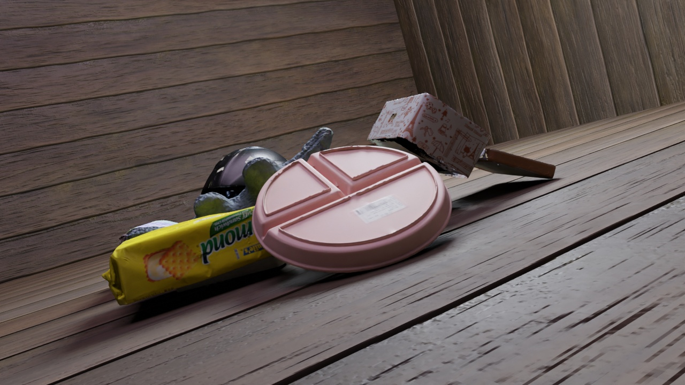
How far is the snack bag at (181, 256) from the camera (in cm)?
63.2
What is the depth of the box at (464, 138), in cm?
81.1
